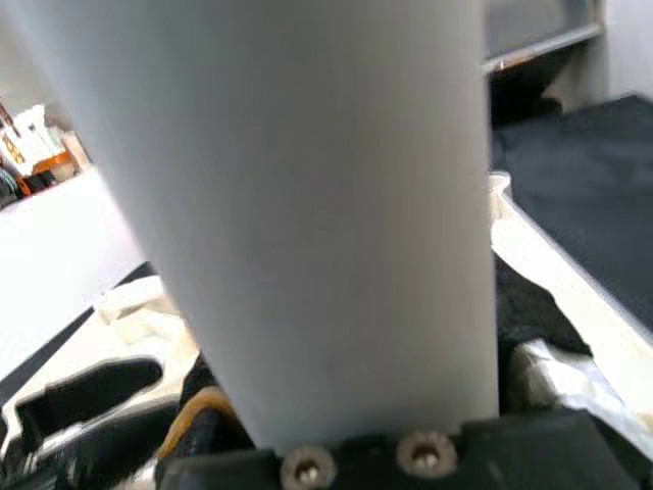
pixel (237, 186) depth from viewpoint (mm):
46
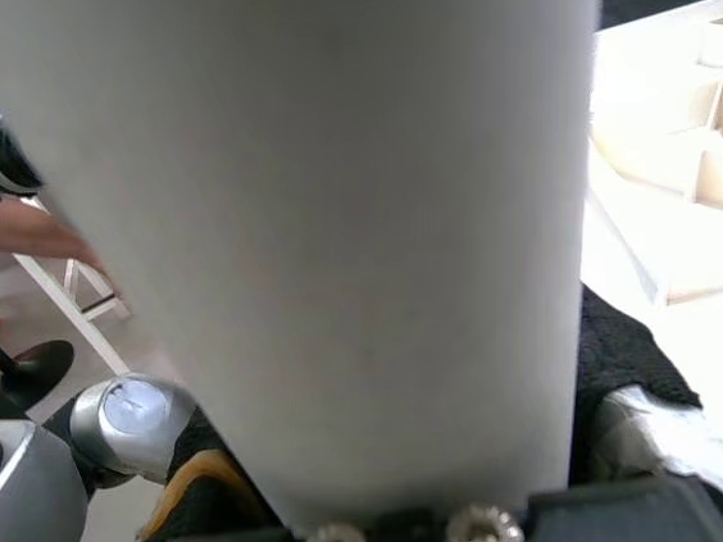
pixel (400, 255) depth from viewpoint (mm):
48
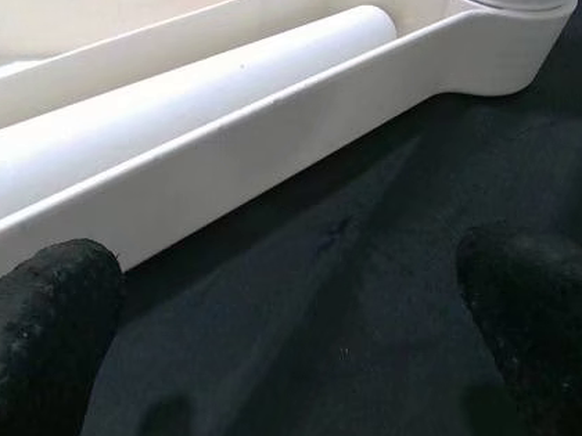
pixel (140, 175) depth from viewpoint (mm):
144
